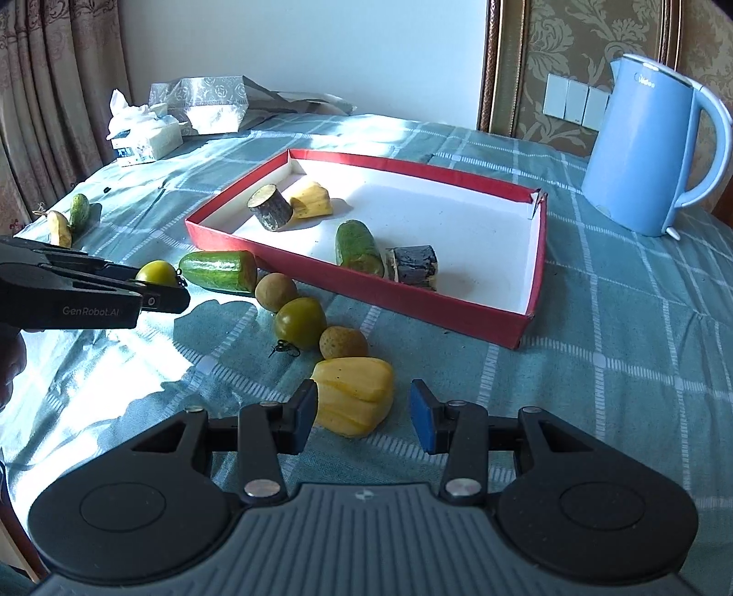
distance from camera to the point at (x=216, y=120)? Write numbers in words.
Twenty-two inches.
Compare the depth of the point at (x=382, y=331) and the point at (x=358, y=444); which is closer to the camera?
The point at (x=358, y=444).
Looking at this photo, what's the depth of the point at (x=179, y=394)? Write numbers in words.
Eight inches.
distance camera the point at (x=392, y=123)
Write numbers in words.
Twenty-three inches.
